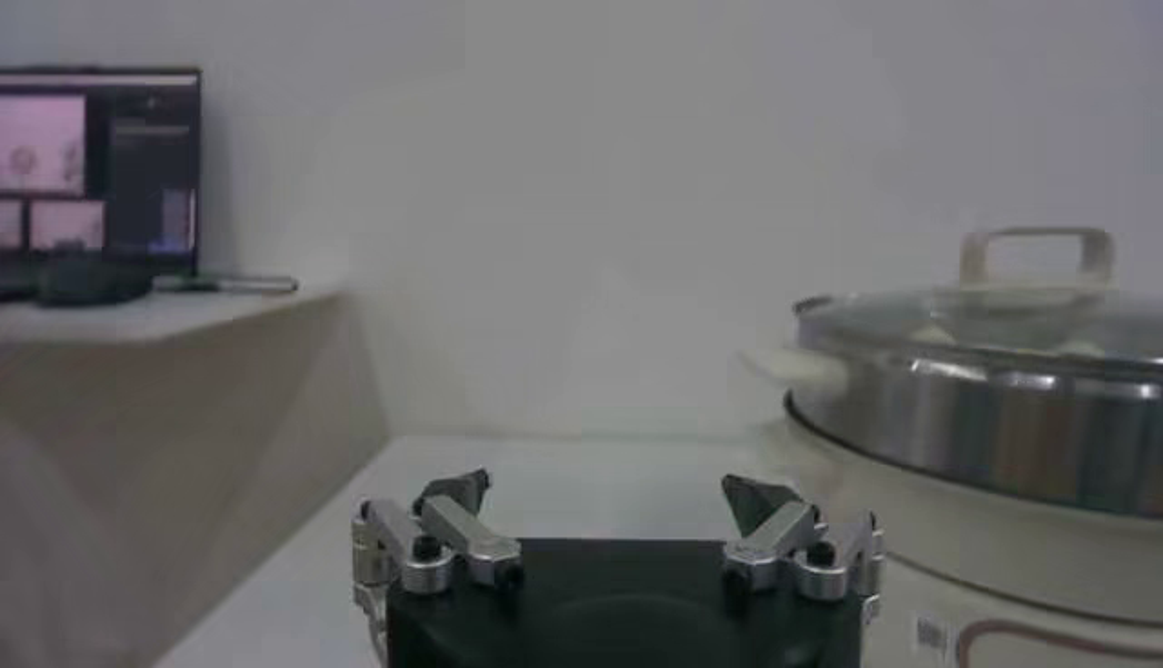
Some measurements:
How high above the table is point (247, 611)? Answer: 0.000 meters
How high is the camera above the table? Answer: 0.315 meters
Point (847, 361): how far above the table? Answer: 0.214 meters
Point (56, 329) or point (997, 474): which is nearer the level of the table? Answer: point (997, 474)
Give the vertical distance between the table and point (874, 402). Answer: 0.195 meters
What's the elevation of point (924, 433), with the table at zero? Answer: 0.185 meters
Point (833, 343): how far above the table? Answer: 0.222 meters
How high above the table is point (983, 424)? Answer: 0.197 meters
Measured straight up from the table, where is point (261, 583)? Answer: 0.000 meters
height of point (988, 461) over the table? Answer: 0.179 meters
